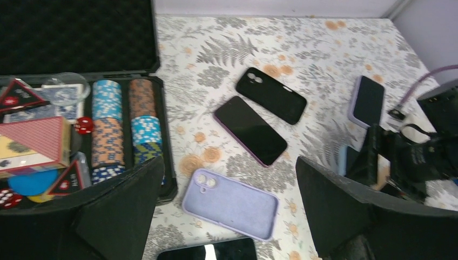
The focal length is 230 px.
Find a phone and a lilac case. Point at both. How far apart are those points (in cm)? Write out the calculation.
Phone: at (236, 116), depth ≈ 44.8 cm
Lilac case: at (221, 200), depth ≈ 37.5 cm
Difference across the image ≈ 14.3 cm
Depth difference = 44.8 - 37.5 = 7.3 cm
Straight-line distance = √(difference across the image² + depth difference²) = √(14.3² + 7.3²) = 16.1 cm
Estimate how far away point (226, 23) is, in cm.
57.6
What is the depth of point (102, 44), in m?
0.38
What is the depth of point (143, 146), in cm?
32.2
